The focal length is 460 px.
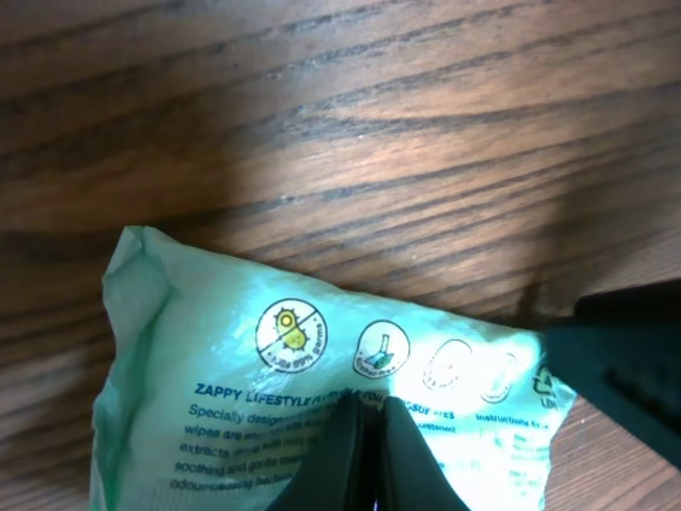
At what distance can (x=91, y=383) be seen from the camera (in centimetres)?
9.3

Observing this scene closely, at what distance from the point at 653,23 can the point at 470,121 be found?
0.052 meters

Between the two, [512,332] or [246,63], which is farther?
[512,332]

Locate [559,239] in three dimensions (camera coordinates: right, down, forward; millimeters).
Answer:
(58, -4, 118)

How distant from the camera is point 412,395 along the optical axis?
0.333ft

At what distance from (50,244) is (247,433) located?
4.8cm

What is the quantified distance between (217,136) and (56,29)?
0.027 meters

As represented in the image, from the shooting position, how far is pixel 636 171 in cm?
11.8

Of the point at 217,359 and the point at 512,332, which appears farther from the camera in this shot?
the point at 512,332

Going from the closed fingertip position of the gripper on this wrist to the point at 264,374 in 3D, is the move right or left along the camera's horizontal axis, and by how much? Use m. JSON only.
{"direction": "left", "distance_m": 0.019}

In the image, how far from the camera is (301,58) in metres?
0.083

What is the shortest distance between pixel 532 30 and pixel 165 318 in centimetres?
9.3

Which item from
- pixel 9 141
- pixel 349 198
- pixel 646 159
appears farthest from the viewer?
pixel 646 159

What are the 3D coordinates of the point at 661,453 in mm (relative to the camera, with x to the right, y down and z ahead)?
(68, 42, 93)

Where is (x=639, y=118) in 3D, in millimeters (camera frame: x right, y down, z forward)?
(76, -35, 112)

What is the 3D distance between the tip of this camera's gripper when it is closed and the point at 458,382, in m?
0.026

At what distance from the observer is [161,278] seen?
0.276 feet

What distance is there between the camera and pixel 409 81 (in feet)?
0.297

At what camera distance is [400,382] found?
3.92 inches

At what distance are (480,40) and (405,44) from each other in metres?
0.017

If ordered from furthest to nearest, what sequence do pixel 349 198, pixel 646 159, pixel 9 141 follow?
pixel 646 159
pixel 349 198
pixel 9 141

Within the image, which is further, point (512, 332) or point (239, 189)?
point (512, 332)

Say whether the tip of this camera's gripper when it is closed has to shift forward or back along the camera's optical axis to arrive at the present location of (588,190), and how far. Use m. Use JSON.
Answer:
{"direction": "forward", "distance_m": 0.020}

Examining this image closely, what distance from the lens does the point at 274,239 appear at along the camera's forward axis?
0.309 feet

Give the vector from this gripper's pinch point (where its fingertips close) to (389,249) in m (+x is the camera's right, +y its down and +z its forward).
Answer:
(0.007, -0.035, 0.008)

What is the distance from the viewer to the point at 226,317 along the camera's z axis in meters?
0.084

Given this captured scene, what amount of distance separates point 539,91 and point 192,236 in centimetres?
8.1
